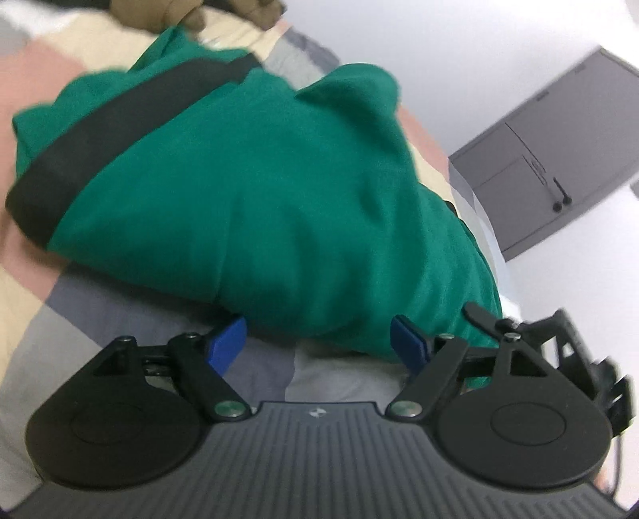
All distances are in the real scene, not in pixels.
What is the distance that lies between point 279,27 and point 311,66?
15.0 centimetres

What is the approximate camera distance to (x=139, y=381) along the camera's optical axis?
6.2 cm

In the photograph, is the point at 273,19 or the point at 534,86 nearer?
the point at 273,19

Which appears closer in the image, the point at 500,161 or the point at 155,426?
the point at 155,426

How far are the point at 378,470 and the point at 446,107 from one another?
7.417ft

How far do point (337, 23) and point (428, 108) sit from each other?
0.87m

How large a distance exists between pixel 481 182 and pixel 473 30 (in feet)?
3.58

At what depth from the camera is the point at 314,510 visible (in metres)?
0.04

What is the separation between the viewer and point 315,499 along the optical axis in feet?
0.12

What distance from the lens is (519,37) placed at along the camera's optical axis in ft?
4.15

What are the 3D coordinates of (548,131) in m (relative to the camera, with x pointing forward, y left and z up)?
(1.471, -1.571, 0.846)

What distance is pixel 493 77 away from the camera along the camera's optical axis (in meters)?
1.57

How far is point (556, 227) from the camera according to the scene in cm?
127.1

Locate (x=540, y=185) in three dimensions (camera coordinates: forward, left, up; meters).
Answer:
(1.443, -1.360, 0.424)

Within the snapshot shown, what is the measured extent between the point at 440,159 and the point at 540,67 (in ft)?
5.91

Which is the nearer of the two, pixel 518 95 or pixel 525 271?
pixel 525 271

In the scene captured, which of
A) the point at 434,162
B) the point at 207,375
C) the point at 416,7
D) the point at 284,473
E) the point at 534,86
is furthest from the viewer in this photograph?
the point at 534,86

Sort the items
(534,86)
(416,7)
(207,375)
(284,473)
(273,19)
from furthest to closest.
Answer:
(534,86)
(416,7)
(273,19)
(207,375)
(284,473)

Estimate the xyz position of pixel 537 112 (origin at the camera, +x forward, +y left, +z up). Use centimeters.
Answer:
(159.3, -161.3, 105.3)

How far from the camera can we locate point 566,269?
3.739ft

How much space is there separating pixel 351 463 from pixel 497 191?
2.12 metres

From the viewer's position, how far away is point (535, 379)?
6.0cm

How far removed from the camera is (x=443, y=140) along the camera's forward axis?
6.698 feet
